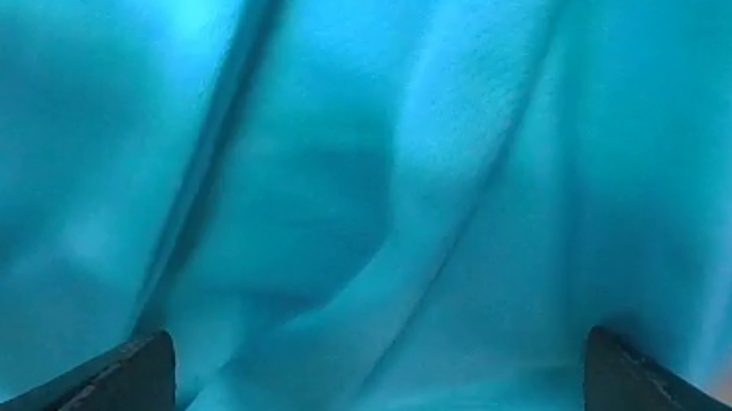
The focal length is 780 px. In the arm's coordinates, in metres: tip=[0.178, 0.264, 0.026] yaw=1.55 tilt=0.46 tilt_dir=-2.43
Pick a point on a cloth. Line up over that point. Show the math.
Cloth: at (376, 93)
Going straight down, the gripper lands at: (382, 341)
Error right in the picture ≈ -0.002 m
Error up in the picture ≈ 0.048 m
Picture right, in the arm's axes = (cos(yaw), sin(yaw)) = (cos(1.55), sin(1.55)) = (0.021, 1.000)
Picture up, in the arm's axes = (-sin(yaw), cos(yaw)) = (-1.000, 0.021)
Move = error right * picture right + error up * picture up = -0.002 * (0.021, 1.000) + 0.048 * (-1.000, 0.021) = (-0.048, -0.001) m
New position = tip + move = (0.178, 0.264) + (-0.048, -0.001) = (0.130, 0.263) m
Distance to move = sqrt((-0.048)^2 + (-0.001)^2) = 0.048 m
Lined up before the move (within 0.02 m)? 0.048 >= 0.02, so no
